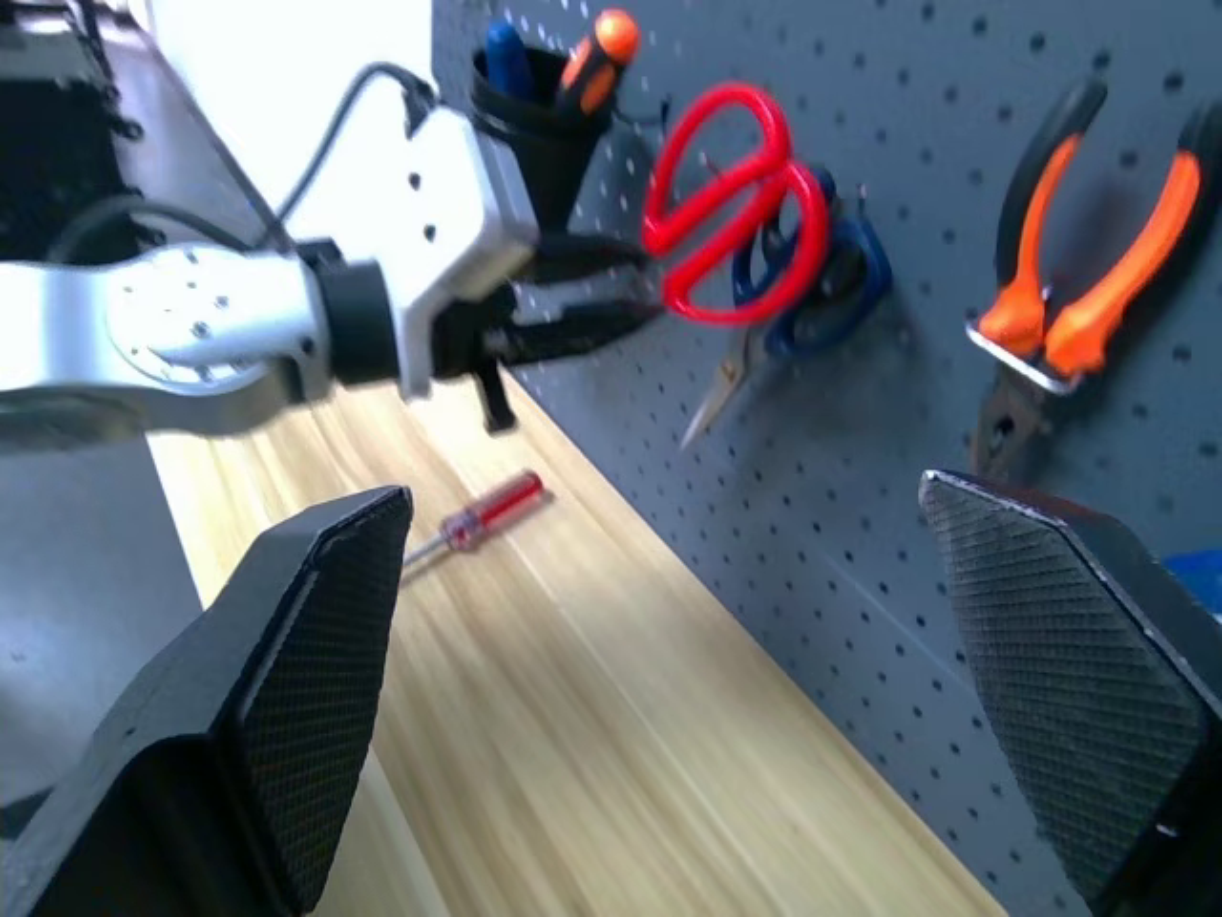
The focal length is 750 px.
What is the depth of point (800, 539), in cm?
44.4
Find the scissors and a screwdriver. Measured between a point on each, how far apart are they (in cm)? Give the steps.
Scissors: at (770, 172), depth ≈ 28.6 cm
Screwdriver: at (604, 52), depth ≈ 35.3 cm
Difference across the image ≈ 10.4 cm
Depth difference = 35.3 - 28.6 = 6.7 cm
Total distance = √(difference across the image² + depth difference²) = √(10.4² + 6.7²) = 12.4 cm
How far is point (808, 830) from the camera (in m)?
0.402
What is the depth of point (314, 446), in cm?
58.4
